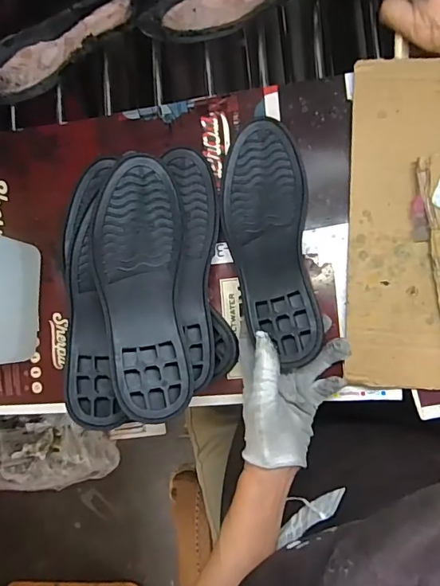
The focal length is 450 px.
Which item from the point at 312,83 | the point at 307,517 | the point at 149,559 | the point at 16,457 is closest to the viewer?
the point at 307,517

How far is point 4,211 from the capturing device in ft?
1.74

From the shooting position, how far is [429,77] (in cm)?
44.4

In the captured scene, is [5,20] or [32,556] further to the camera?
[32,556]

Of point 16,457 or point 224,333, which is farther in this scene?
point 16,457

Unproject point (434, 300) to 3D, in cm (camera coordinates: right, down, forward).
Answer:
(20.0, 0.7, 42.1)

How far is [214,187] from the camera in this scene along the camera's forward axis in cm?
47.3

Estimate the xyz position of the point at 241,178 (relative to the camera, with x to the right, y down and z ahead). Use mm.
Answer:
(22, -119, 472)

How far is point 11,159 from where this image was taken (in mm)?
528

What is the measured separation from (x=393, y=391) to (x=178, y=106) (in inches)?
14.66

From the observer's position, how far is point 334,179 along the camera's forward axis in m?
0.45

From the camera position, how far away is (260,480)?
40.3 cm

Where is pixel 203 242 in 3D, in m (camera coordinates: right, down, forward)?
(-0.017, -0.051, 0.459)

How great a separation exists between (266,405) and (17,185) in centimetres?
38.3

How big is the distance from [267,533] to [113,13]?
568 millimetres

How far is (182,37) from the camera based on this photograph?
1.705 feet

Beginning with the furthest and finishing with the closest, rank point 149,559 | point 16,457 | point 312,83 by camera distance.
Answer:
point 149,559 → point 16,457 → point 312,83

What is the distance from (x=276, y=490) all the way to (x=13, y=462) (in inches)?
37.75

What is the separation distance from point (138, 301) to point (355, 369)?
0.21m

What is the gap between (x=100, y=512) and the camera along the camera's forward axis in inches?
53.69

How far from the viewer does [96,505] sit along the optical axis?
1358 mm

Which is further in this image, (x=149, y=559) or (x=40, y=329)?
(x=149, y=559)

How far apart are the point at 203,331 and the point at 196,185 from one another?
0.16 meters
